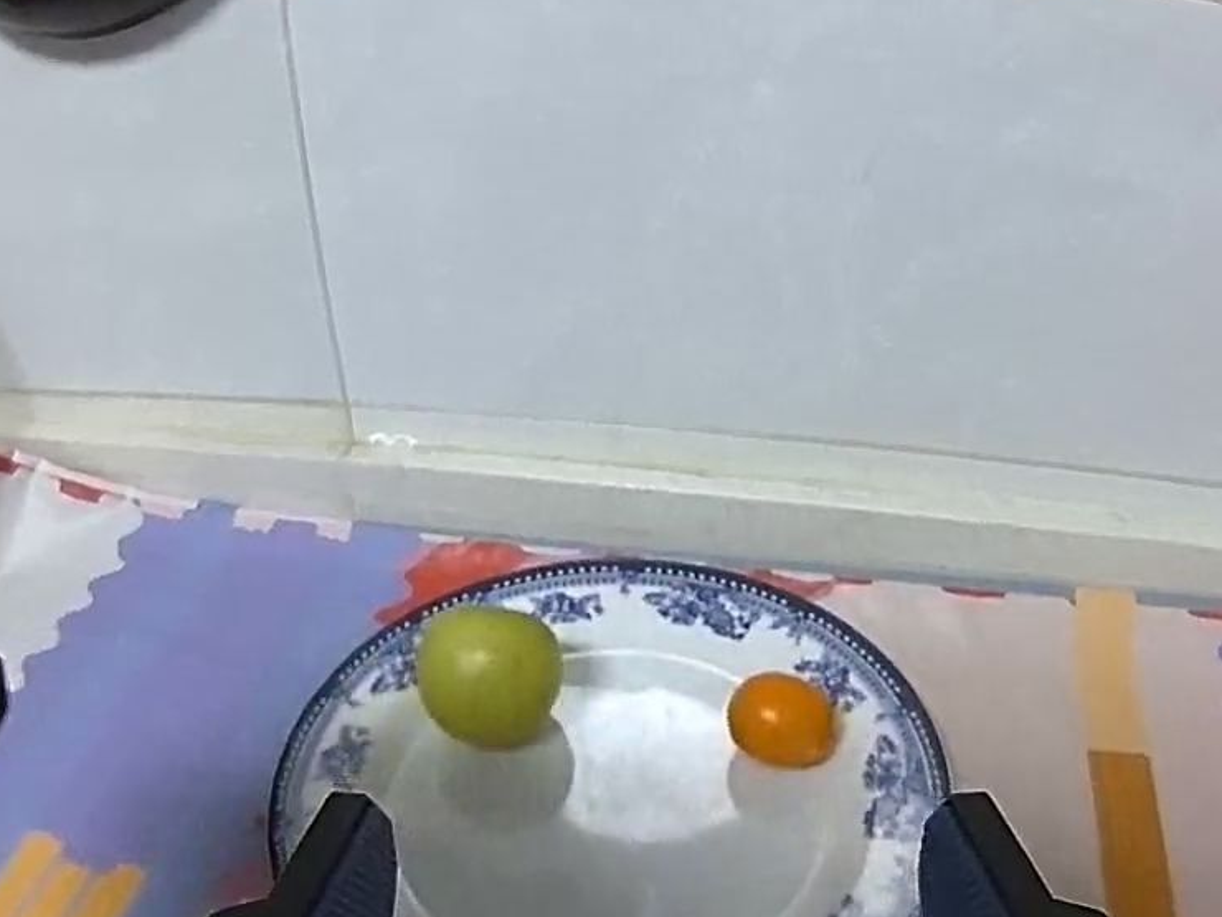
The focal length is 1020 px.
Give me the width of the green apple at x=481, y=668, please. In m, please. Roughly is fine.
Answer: about 0.05 metres
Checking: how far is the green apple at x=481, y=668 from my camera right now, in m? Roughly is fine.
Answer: about 0.32 metres
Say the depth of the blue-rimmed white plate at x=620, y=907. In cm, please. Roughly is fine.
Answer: about 29 centimetres
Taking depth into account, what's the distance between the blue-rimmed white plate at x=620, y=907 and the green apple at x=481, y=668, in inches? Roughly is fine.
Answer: about 3 inches
